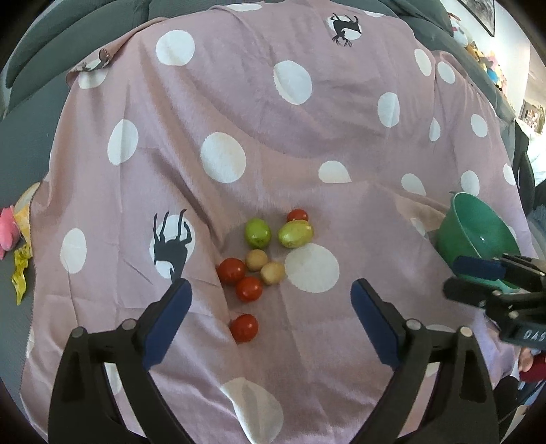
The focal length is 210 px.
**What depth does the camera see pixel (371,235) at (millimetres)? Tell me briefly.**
Somewhere near 278 mm.

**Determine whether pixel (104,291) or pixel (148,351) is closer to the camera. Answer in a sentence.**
Pixel (148,351) is closer to the camera.

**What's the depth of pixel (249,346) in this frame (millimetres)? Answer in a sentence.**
I'd estimate 178 mm.

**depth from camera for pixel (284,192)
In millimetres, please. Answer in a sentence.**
It's 299 mm away.

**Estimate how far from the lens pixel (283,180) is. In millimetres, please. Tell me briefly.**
Looks like 308 mm.

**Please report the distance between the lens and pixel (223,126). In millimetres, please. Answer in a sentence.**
It's roughly 269 mm from the lens.

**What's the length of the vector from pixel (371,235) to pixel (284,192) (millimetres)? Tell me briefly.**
Around 142 mm.

